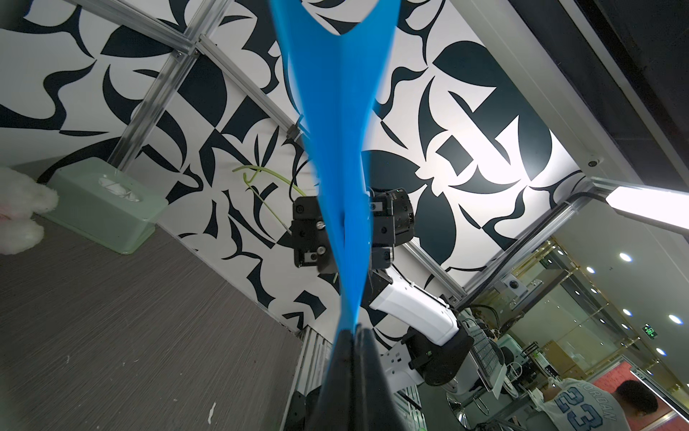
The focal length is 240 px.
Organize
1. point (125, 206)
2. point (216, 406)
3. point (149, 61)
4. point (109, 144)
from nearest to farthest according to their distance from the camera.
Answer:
point (216, 406) → point (125, 206) → point (149, 61) → point (109, 144)

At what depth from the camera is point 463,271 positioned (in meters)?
0.76

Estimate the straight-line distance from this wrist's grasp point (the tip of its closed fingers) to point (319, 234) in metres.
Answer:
0.13

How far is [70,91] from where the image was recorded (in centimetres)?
48.7

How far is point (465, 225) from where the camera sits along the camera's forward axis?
0.73m

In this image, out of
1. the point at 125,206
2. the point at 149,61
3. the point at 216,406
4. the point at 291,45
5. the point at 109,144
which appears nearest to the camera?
the point at 291,45

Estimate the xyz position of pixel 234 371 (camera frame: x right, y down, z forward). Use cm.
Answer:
(-27.0, 35.9, 56.1)

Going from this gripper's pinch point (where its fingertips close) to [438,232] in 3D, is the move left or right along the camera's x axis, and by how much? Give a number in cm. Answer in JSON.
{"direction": "right", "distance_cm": 27.1}

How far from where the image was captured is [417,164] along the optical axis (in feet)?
2.28

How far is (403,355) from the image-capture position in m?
0.43

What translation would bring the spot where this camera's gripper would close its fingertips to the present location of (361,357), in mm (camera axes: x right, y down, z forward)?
(3, -6, -19)

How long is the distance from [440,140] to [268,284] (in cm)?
68.1

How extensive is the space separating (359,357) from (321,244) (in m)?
0.15

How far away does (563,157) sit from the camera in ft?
2.19

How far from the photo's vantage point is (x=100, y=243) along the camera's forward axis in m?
0.54

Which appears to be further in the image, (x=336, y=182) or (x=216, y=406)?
(x=216, y=406)

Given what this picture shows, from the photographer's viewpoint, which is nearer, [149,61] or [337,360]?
[337,360]

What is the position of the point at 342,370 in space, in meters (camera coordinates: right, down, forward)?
(-0.002, 0.045, 0.072)

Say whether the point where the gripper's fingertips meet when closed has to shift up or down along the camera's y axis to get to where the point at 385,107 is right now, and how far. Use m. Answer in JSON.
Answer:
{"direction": "up", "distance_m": 0.309}

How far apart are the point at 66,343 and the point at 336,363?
593 mm

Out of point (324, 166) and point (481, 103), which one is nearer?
point (324, 166)

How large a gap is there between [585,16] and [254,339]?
2.48m

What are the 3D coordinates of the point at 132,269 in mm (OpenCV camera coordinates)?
(-506, 133, 556)

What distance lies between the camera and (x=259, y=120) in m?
0.68

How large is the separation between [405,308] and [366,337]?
295 mm

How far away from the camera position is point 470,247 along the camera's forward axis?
0.74 m

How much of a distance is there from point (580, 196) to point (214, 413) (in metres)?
1.01
